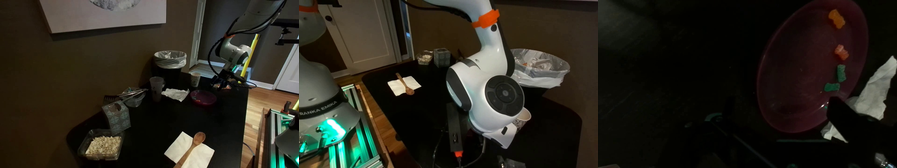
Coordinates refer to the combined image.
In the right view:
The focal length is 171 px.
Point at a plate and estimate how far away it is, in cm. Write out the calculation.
Pixel: (796, 69)
Endpoints: (764, 118), (860, 8)
Span in pixels = √((860 - 764)² + (118 - 8)²) = 146 px
True span ≈ 17.9 cm
Depth = focal length × true span / span in pixels = 171 × 17.9 / 146 = 21.0 cm
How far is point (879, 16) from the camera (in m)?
0.268
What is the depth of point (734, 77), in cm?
19.5
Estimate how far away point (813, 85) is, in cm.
25.6
